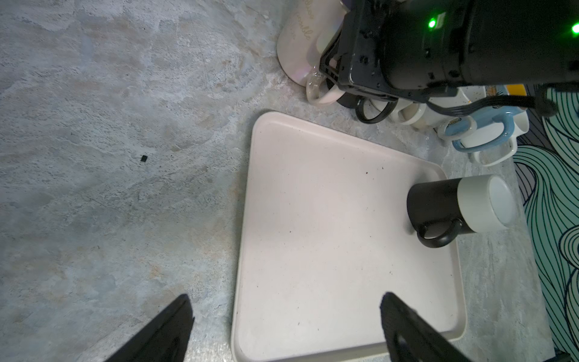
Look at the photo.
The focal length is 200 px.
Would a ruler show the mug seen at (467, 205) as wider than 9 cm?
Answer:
no
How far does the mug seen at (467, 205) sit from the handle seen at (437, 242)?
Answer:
5.9 cm
